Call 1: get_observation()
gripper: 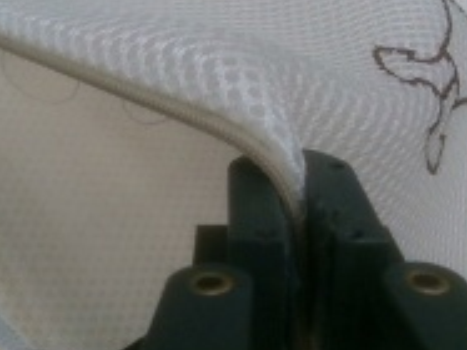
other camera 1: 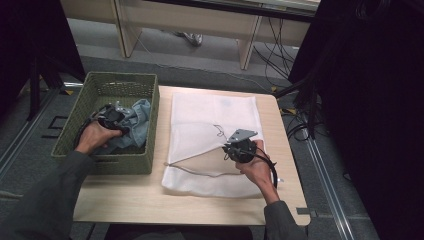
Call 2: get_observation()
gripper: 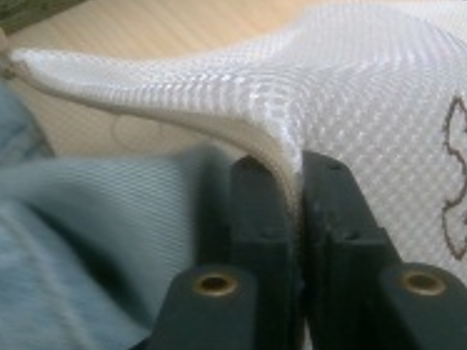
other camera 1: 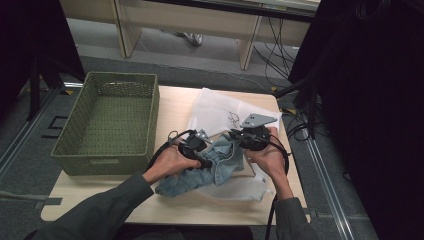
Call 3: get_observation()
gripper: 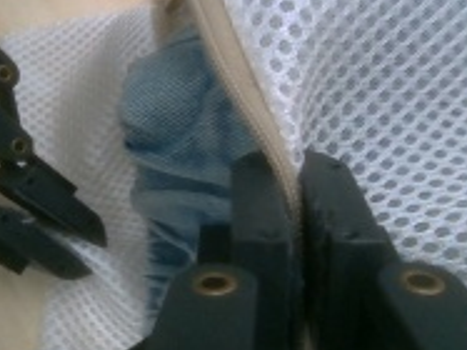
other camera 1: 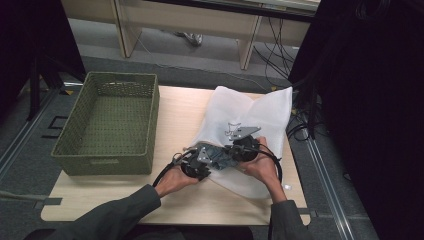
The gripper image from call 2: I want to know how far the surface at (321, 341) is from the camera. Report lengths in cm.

7.9

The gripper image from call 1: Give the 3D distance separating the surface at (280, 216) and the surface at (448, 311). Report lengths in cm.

2.9

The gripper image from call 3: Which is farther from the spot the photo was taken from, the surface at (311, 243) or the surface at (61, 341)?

surface at (61, 341)

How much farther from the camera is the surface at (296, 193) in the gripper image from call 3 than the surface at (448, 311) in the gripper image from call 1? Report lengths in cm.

3.1

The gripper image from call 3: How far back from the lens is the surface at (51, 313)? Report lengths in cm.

18.7

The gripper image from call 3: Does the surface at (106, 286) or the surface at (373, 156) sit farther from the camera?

surface at (106, 286)

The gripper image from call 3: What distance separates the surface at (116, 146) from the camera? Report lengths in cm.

19.9

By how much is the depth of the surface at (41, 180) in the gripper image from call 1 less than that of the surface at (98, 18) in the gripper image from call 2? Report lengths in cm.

16.7

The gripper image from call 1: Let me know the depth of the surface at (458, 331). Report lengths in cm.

6.1

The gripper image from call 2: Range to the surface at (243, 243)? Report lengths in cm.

7.7

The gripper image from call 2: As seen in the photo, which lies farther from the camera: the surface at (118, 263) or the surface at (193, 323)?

surface at (118, 263)

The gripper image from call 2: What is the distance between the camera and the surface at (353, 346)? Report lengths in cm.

7.8

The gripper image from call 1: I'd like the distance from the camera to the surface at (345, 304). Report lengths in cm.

7.7

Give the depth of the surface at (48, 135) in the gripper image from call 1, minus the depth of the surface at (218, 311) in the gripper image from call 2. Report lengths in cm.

12.7

